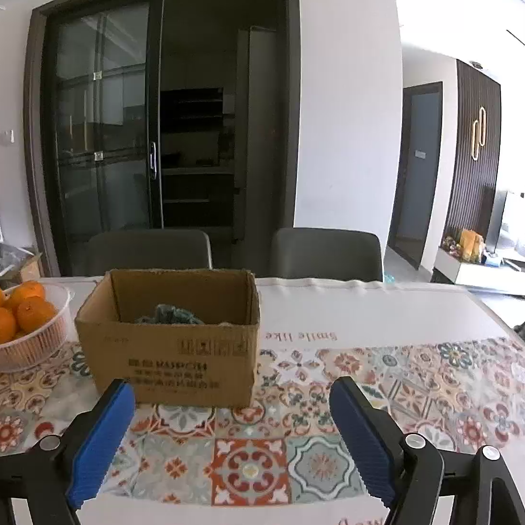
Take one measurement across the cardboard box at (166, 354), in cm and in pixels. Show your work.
Real span ≈ 20.4 cm
Edges: (165, 403), (168, 270)
Apparent span = √((168 − 165)² + (403 − 270)²) = 133 px
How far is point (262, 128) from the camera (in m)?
1.470
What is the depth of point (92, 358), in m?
0.363
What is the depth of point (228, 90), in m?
2.693
